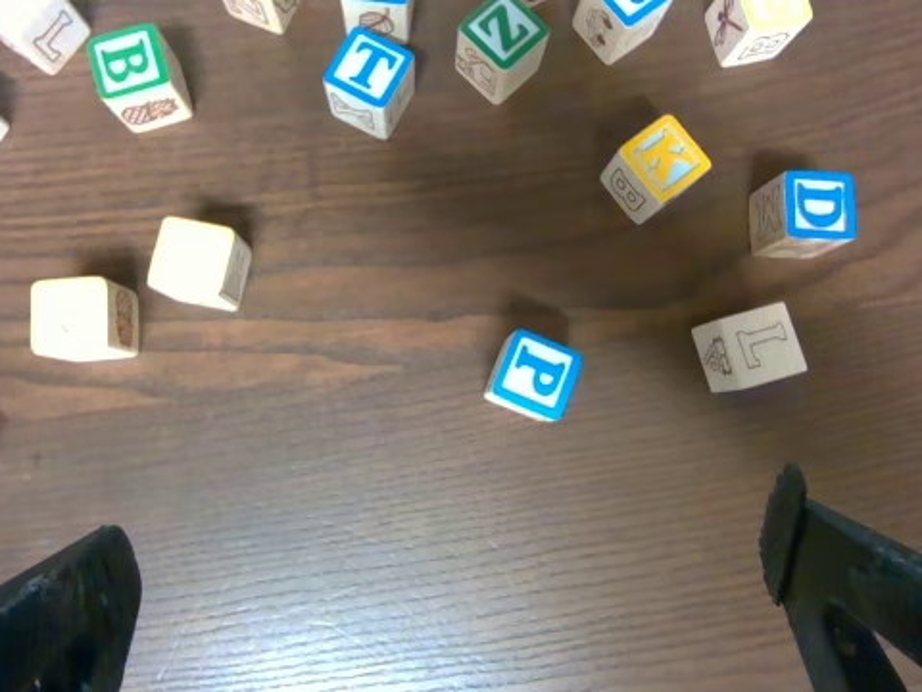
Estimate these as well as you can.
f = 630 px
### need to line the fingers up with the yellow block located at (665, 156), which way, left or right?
right

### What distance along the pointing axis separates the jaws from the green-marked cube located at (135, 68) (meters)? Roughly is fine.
0.21 m

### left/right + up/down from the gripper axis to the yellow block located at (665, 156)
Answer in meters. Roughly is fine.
right 0.10 m, then up 0.03 m

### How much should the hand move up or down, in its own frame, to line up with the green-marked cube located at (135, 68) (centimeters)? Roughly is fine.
up 7 cm

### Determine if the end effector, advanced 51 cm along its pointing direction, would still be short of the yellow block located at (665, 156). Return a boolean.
false

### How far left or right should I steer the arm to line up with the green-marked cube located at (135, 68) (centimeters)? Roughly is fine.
left 13 cm

